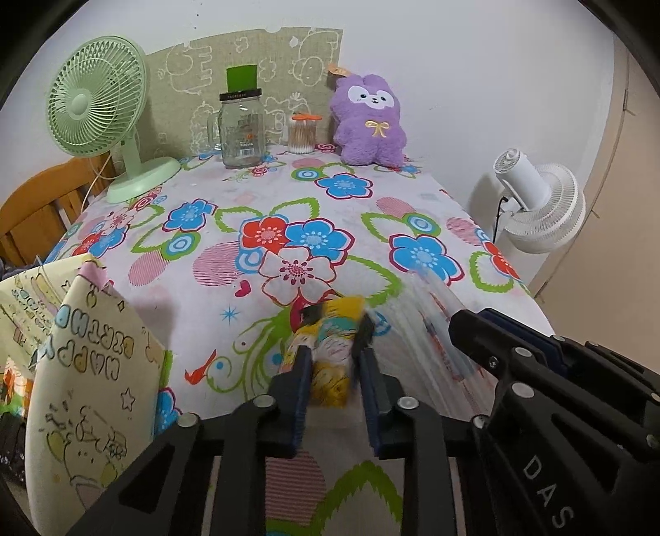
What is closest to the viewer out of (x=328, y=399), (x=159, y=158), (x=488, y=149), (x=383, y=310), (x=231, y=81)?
(x=328, y=399)

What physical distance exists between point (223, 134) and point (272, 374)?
0.389 metres

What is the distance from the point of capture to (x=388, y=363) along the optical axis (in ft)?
0.546

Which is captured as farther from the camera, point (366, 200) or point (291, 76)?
point (291, 76)

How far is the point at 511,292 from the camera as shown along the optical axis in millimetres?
223

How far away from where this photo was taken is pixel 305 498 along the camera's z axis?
0.341ft

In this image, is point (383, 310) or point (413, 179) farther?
point (413, 179)

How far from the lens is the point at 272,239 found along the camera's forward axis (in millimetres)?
251

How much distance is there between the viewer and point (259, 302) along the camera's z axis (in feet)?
0.640

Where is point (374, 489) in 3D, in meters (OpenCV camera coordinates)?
(0.024, 0.113, 0.109)

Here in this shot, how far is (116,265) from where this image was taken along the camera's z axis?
0.700 feet

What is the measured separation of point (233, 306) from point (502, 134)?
790mm

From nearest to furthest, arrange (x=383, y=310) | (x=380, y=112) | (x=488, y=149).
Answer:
(x=383, y=310), (x=380, y=112), (x=488, y=149)

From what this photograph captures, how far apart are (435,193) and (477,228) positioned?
0.098m

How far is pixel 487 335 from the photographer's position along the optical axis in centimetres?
9.1

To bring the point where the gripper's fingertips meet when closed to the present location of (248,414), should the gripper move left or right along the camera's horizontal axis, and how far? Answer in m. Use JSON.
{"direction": "left", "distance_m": 0.025}

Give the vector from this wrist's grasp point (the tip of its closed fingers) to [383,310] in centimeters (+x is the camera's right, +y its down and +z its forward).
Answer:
(4.0, -1.8, 6.7)

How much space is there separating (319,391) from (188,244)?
221 mm

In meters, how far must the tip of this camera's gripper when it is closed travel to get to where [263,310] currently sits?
0.081

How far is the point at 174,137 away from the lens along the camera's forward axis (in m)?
0.416

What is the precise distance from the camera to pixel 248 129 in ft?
1.117

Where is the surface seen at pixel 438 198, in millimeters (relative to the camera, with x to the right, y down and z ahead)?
(164, -140, 351)

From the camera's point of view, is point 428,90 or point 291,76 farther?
point 428,90

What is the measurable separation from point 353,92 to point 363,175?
17.9 centimetres

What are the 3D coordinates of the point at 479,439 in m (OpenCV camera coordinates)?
(0.043, 0.044, 0.055)

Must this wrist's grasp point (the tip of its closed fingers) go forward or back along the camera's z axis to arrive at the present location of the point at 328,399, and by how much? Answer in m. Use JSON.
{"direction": "back", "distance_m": 0.025}

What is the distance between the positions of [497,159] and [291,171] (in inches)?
20.74
